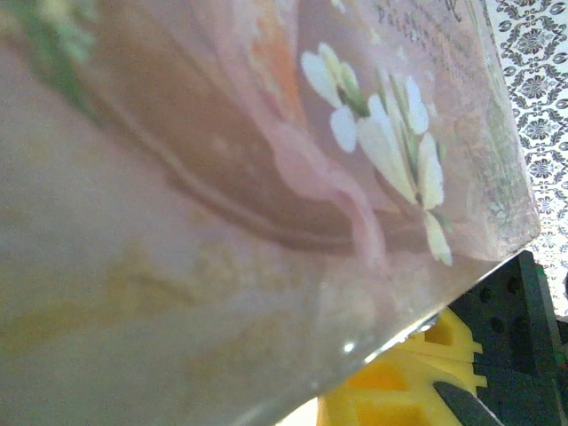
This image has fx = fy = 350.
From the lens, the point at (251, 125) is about 6 cm away.
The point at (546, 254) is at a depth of 56 cm.
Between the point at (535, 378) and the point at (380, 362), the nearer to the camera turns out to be the point at (380, 362).
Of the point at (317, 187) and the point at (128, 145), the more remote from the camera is the point at (317, 187).
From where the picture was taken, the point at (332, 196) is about 7 cm away.
